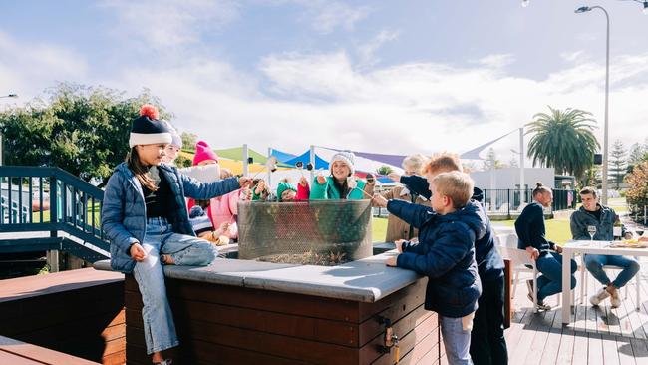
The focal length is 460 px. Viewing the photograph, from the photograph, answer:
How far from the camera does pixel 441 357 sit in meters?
3.11

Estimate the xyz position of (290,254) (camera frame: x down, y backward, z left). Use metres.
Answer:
(0.46, -2.91, 0.21)

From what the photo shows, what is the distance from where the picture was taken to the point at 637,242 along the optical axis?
4.75m

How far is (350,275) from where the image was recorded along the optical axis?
86.7 inches

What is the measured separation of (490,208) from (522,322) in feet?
62.8

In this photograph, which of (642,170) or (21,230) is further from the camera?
(642,170)

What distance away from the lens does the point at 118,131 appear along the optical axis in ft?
63.8

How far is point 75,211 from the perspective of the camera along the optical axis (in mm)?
6160

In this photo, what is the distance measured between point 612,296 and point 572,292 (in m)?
0.58

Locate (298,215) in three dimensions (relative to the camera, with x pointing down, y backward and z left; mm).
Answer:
(211, -2895, 160)

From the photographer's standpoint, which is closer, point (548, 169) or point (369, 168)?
point (369, 168)

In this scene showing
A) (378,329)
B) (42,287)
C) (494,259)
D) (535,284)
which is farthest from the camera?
(535,284)

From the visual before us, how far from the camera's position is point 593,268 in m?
5.16

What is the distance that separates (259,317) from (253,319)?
0.05 meters

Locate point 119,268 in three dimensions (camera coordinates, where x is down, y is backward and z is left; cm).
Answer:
(49, -258, 115)

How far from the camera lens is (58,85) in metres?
19.7

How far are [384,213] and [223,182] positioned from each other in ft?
72.0

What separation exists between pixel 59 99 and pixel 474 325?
20621 millimetres

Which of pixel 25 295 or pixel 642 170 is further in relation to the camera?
pixel 642 170

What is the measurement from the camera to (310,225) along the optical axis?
9.50 feet

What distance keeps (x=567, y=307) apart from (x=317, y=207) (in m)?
3.16

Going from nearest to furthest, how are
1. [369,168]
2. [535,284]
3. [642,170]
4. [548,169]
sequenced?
[535,284]
[369,168]
[642,170]
[548,169]

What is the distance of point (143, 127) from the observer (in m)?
2.67
